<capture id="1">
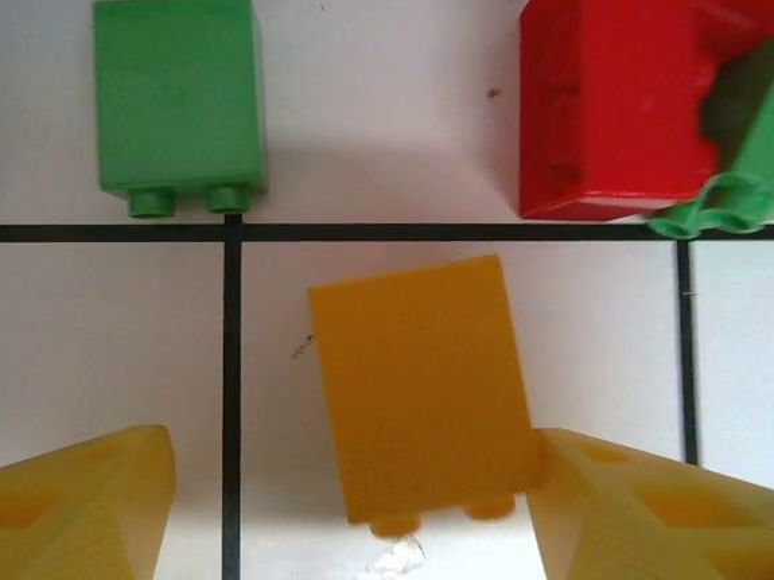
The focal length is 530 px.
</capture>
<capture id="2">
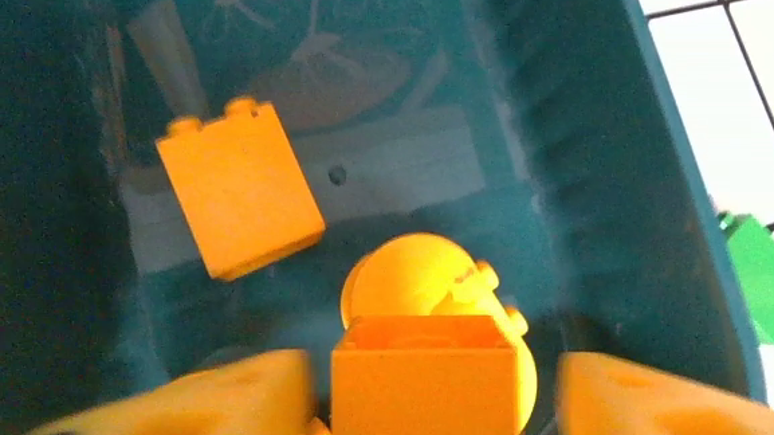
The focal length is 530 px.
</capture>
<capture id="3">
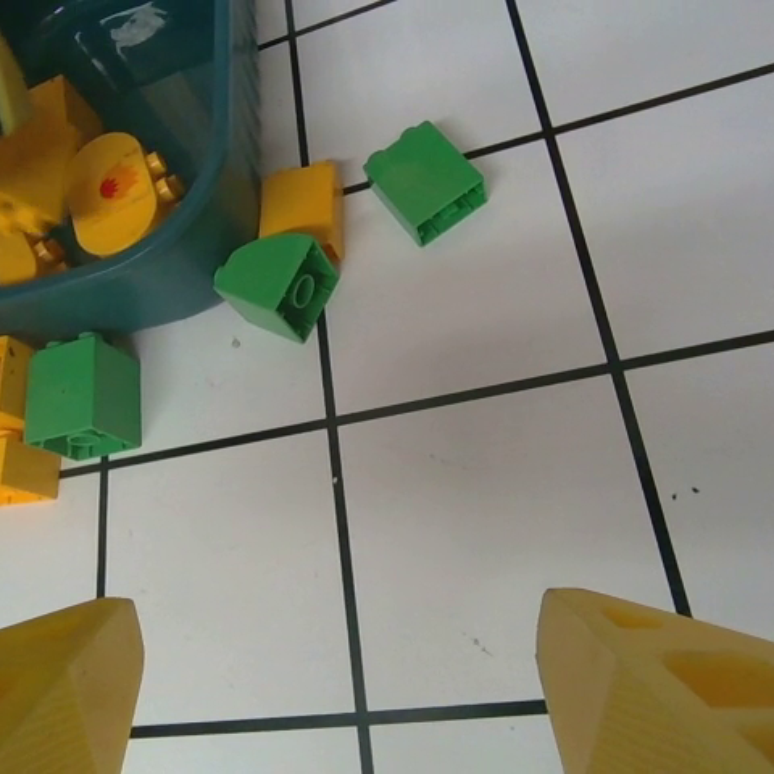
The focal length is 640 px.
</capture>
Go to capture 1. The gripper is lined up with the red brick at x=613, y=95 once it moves 4.4 cm to the right and 5.8 cm up.
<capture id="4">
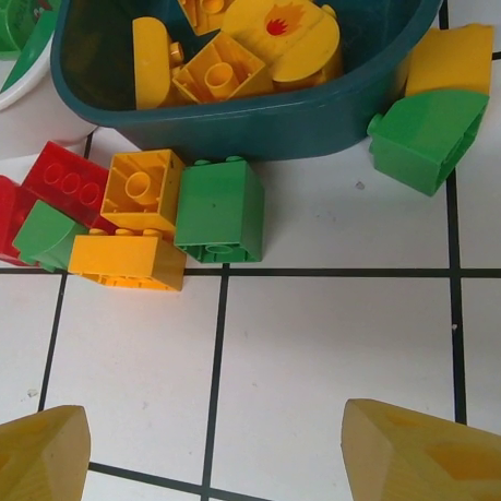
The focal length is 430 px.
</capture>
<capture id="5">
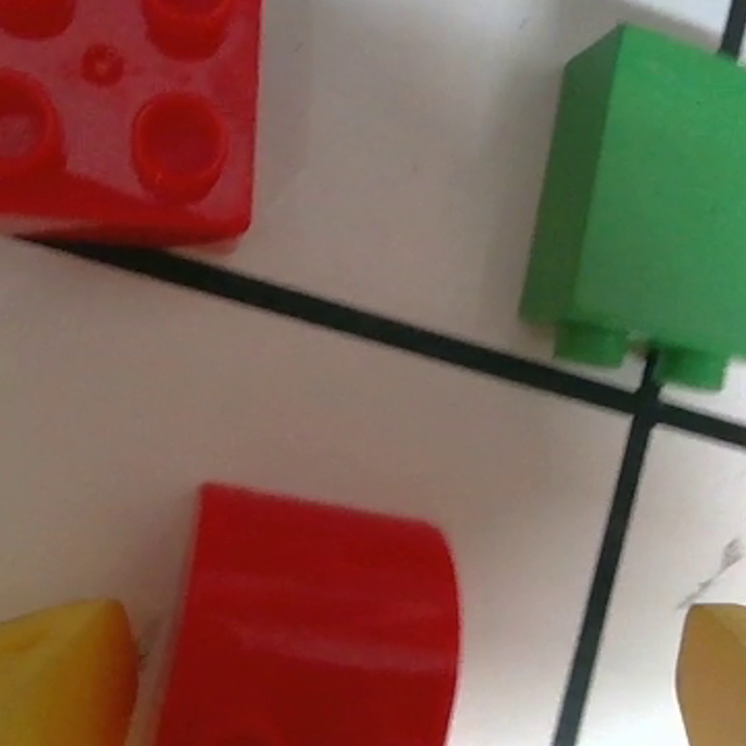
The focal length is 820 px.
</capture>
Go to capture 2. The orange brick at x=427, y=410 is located 1.6 cm from the end effector's fingertips.
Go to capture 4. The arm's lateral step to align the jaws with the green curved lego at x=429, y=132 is 8.3 cm to the right.
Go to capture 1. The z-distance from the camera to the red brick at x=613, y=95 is 8.7 cm.
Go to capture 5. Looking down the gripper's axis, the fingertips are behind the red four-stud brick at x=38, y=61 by 1.6 cm.
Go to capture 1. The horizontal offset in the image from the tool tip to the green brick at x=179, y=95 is 3.3 cm to the left.
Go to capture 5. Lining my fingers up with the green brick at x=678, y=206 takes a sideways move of 3.5 cm to the right.
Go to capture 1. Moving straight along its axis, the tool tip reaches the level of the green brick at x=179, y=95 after 3.7 cm.
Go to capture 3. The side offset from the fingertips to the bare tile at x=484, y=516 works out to 5.1 cm to the right.
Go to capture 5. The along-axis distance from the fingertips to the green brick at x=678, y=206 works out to 3.3 cm.
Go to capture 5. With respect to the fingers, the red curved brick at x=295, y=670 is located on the left.
